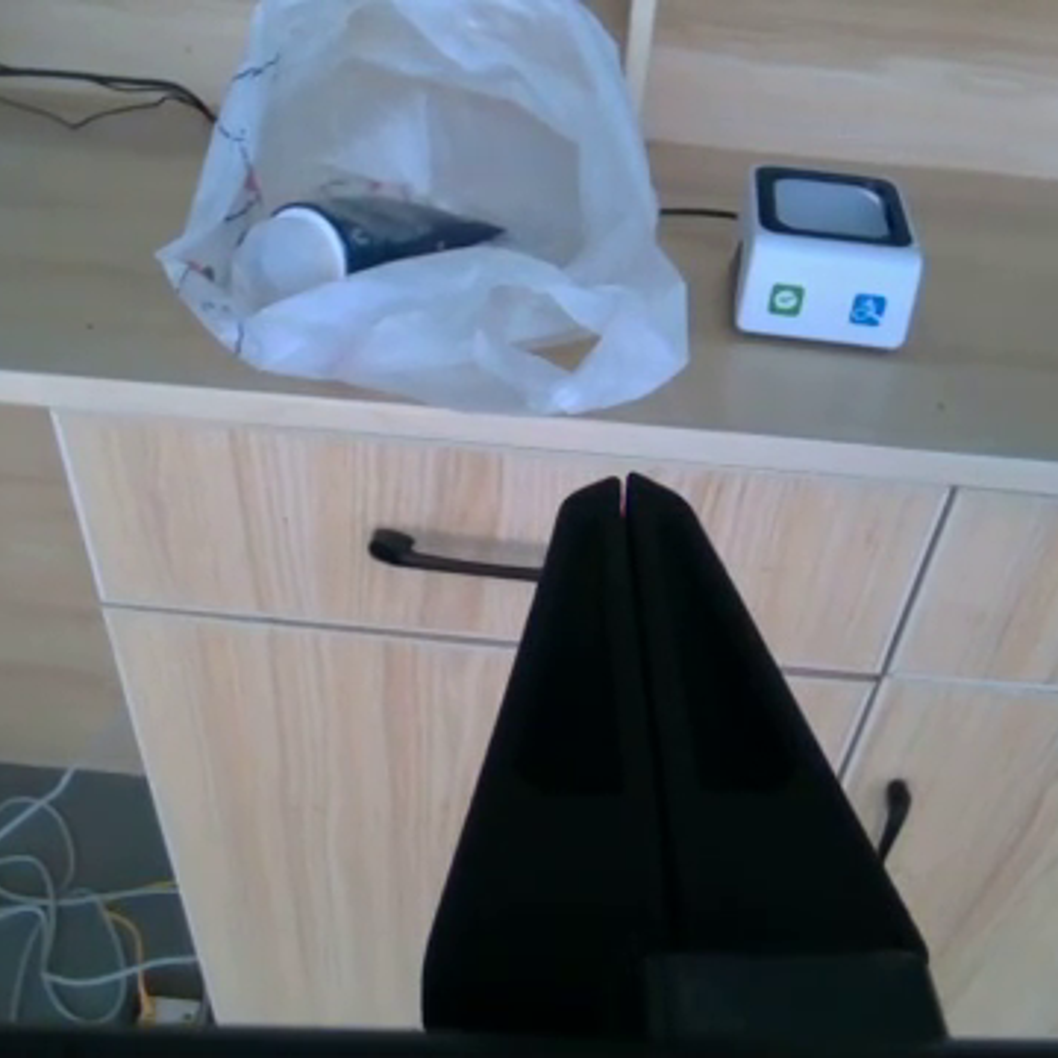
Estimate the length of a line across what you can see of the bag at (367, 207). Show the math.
Physical span: about 24.3 cm
Edge pixels: (192, 207), (656, 207)
Apparent span = 656 - 192 = 464 px
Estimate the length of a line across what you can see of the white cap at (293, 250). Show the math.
Physical span: about 5.6 cm
Edge pixels: (235, 272), (337, 234)
Apparent span = sqrt((337 - 235)^2 + (272 - 234)^2) = 109 px
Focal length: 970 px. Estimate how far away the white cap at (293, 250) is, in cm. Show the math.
Depth = focal length * physical span / apparent span = 970 * 5.6 / 109 = 49.8 cm
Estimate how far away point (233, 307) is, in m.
0.46
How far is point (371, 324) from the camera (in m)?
0.44
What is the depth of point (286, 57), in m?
0.53
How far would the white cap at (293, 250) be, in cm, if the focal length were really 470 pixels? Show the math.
Depth = focal length * physical span / apparent span = 470 * 5.6 / 109 = 24.1 cm
